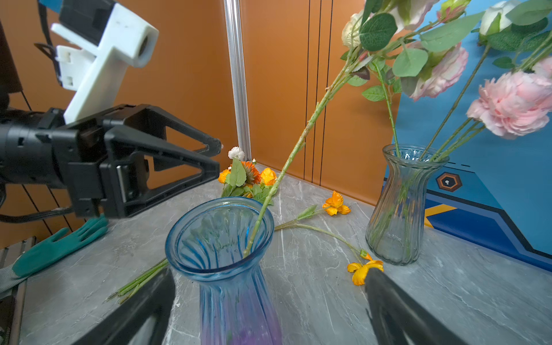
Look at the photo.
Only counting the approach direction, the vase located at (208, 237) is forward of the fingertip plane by 98mm.
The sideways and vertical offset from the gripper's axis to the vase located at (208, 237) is 71mm to the left and 74mm down.
